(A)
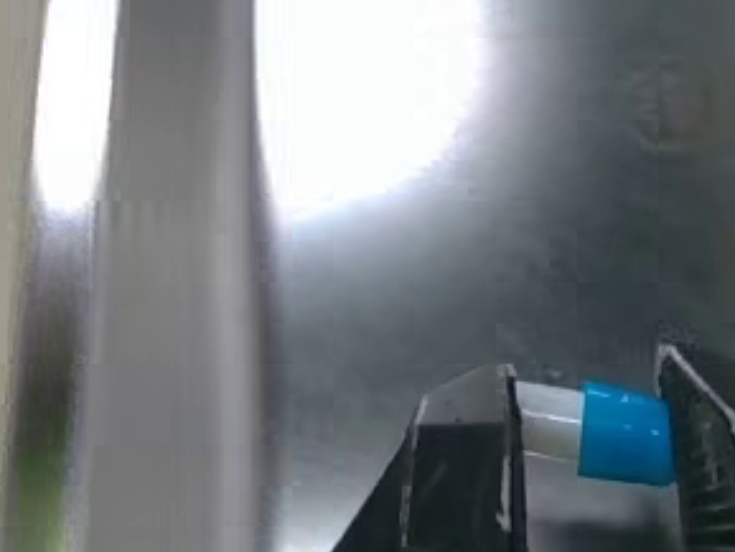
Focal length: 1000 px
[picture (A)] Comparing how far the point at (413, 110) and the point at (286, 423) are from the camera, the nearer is the point at (286, 423).
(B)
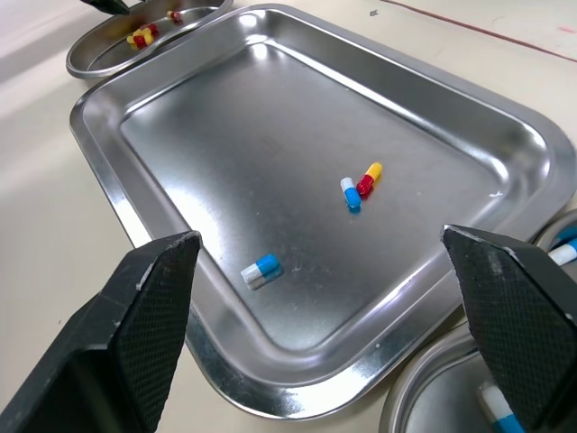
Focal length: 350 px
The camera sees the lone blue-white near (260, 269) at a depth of 18.2 centimeters.
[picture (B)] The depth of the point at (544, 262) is 7.0 centimeters.
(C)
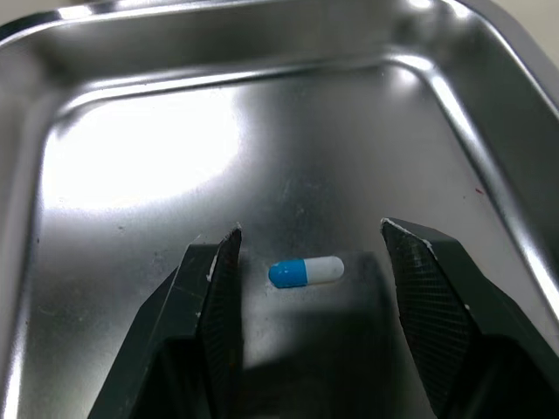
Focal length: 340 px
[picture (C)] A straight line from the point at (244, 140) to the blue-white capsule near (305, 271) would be 5.5 centimeters long.
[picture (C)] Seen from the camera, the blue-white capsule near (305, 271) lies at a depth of 10.2 centimeters.
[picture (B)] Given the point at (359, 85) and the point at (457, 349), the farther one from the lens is the point at (359, 85).
